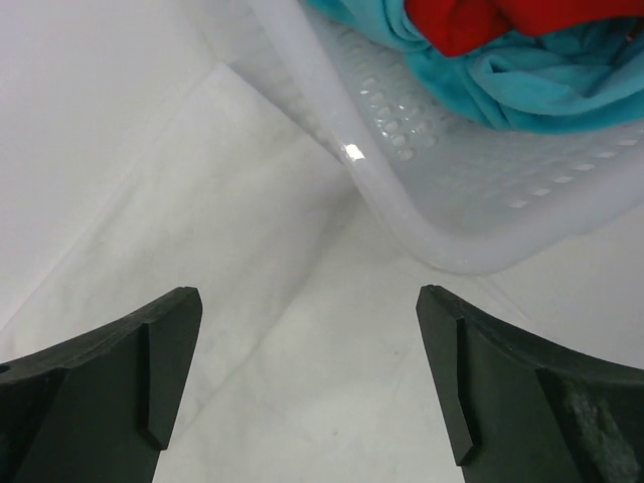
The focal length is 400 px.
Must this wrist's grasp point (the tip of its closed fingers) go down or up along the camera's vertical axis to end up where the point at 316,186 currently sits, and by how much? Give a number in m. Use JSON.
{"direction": "up", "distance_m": 0.053}

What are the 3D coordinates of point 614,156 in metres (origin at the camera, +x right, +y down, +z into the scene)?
(0.113, -0.034, 0.153)

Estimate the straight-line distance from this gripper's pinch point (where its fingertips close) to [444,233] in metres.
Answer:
0.05

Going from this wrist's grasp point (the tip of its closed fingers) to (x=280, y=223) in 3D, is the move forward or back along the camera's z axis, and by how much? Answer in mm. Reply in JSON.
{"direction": "forward", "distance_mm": 86}

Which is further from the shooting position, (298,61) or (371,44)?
(371,44)

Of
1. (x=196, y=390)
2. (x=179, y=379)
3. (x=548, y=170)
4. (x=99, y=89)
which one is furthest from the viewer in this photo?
(x=196, y=390)

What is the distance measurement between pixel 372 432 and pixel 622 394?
0.756 feet

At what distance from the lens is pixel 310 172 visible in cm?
23.4

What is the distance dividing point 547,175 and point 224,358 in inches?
7.80

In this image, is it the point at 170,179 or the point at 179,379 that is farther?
the point at 170,179

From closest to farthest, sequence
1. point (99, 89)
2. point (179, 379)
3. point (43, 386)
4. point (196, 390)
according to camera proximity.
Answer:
point (43, 386), point (179, 379), point (99, 89), point (196, 390)

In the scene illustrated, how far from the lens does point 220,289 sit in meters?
0.24

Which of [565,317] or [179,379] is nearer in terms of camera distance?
[179,379]

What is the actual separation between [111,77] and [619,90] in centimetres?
24.9

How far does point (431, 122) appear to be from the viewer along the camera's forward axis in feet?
0.77

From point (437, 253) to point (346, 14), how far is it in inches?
5.62

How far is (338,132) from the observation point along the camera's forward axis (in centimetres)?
13.0

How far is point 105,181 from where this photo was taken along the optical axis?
0.22 metres

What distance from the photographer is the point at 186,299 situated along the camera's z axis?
0.433 feet

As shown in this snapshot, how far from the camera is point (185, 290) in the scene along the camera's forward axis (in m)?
0.14

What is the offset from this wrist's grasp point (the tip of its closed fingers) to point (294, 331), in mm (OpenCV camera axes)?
(-13, 34, 94)

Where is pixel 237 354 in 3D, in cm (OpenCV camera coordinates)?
(-5.3, 6.8, 24.0)

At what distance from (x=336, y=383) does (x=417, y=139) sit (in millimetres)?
158

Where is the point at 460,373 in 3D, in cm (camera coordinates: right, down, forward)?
(3.7, 3.5, 10.7)

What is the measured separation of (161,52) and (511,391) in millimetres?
235

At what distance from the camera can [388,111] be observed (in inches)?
9.14

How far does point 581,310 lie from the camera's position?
0.26m
